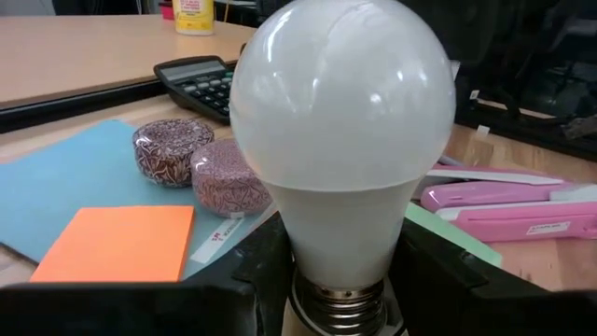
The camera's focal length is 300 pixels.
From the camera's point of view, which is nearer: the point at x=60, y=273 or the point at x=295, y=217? point at x=295, y=217
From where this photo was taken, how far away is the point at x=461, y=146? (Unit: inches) 15.2
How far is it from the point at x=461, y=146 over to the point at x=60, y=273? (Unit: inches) 16.3
